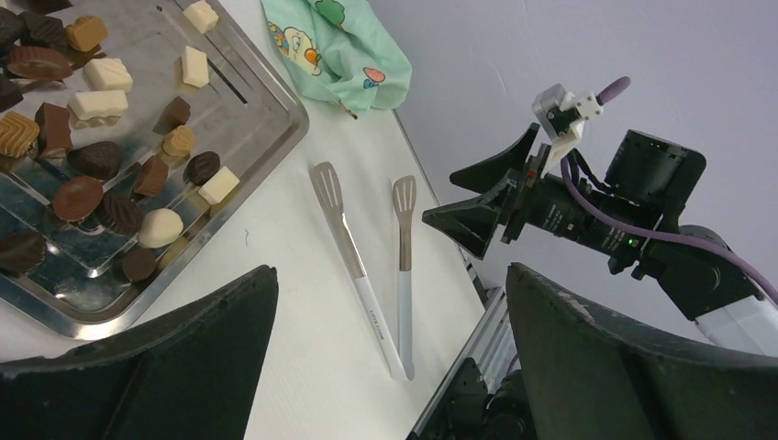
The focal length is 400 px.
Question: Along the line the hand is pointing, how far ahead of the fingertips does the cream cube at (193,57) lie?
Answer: 29.7 centimetres more.

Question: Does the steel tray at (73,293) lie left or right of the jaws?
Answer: Left!

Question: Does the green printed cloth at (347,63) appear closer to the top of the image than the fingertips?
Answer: Yes.

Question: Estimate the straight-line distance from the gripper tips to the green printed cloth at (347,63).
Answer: 44.7 centimetres.

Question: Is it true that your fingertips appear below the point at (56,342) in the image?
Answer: No.

